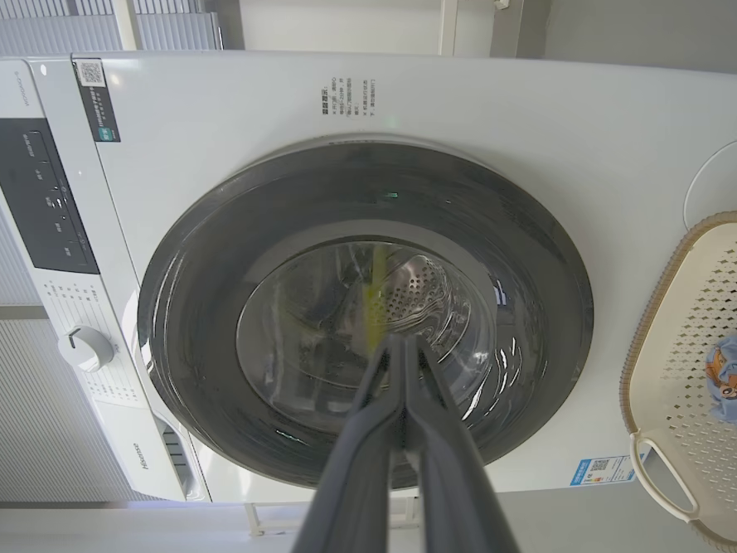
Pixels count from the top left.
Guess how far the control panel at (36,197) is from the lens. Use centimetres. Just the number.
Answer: 37.4
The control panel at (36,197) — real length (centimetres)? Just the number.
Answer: 14.7
